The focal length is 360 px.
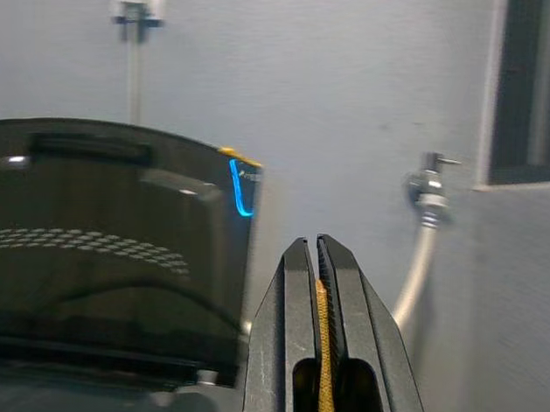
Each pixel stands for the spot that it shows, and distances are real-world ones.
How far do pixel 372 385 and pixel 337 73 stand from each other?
1.978ft

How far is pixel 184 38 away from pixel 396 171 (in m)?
0.424

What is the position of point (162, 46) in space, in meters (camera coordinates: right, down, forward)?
(-0.194, -0.274, 0.605)

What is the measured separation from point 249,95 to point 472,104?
380 millimetres

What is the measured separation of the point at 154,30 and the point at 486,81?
578 mm

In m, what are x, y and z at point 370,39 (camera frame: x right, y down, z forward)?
(0.165, -0.287, 0.607)

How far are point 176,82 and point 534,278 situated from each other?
59.3 cm

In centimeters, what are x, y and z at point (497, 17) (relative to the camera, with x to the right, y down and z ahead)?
(39.5, -33.3, 62.2)

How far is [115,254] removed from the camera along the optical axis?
1.413ft

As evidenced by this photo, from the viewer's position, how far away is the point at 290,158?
0.588m

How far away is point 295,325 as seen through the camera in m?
0.072

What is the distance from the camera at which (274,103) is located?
0.595 meters

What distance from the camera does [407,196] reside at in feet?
1.896

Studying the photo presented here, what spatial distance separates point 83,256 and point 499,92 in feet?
2.282

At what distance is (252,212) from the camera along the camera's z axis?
0.478 m

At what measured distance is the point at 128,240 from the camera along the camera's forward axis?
42.9 cm

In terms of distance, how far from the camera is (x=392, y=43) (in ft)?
1.989

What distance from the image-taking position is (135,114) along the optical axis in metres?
0.600

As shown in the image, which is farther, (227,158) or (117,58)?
(117,58)

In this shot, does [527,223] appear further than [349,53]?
No

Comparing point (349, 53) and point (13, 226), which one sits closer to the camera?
point (13, 226)
